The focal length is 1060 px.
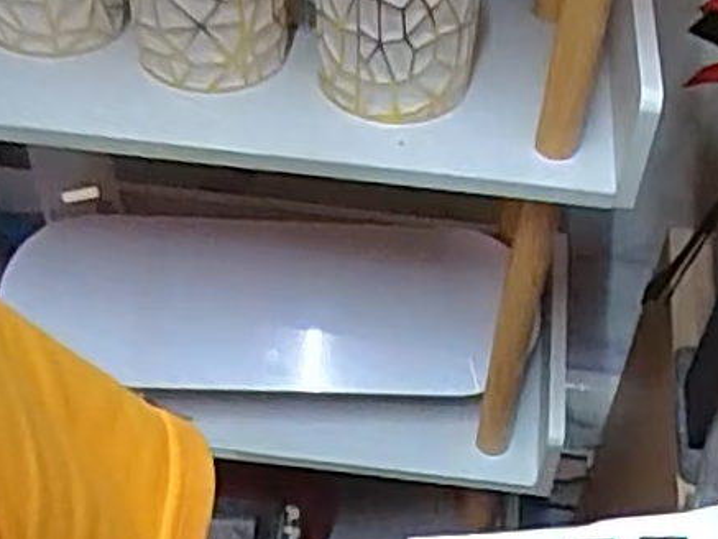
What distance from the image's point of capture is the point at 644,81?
1.954 feet

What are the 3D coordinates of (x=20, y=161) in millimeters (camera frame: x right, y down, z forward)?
(-302, -95, 985)

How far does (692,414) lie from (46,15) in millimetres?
521

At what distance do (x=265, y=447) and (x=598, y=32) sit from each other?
431 mm

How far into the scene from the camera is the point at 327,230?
0.89m

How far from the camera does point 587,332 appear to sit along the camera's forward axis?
1136 millimetres

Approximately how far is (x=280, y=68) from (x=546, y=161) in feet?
0.62

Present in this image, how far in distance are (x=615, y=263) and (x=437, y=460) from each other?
1.176 ft

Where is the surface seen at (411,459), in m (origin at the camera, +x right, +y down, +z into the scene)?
(0.044, 0.158, 0.873)

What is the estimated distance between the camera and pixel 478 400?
0.84 m

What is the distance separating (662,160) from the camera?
1029 millimetres

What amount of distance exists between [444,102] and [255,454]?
0.35 metres

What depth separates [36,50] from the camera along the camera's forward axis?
757mm

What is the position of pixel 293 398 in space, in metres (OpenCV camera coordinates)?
(-0.053, 0.106, 0.870)

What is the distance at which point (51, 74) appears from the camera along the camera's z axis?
2.490ft

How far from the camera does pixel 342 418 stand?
2.854 feet

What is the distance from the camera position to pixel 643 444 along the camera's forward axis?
1.07m
